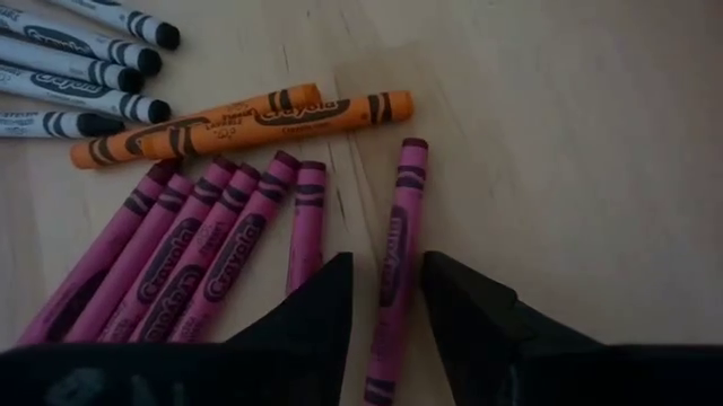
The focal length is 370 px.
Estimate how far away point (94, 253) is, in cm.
11.3
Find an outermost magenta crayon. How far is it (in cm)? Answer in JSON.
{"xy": [53, 320], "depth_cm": 11.1}
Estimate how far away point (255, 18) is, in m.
0.128
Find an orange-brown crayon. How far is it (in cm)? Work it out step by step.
Location: (385, 107)
Edge pixels: (142, 149), (413, 103)
Size in the image = √((413 − 142)² + (149 − 103)²) = 275 px
Actual size ≈ 8.5 cm
Depth = focal length × actual size ÷ size in the image = 370 × 8.5 ÷ 275 = 11.4 cm
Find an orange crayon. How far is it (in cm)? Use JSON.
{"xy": [106, 151], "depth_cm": 11.8}
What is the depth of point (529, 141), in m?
0.115
